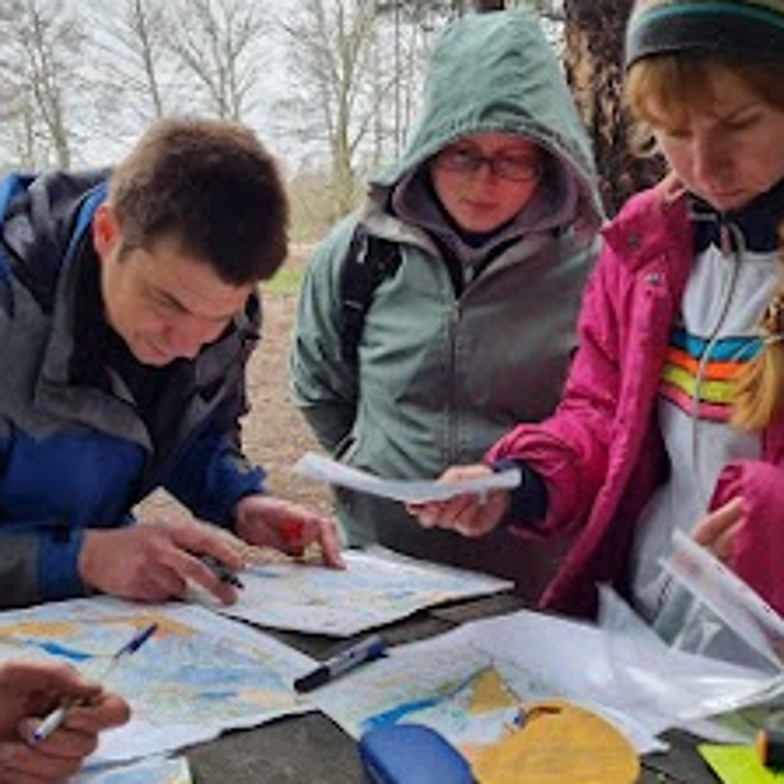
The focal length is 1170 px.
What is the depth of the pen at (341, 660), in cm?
156.6
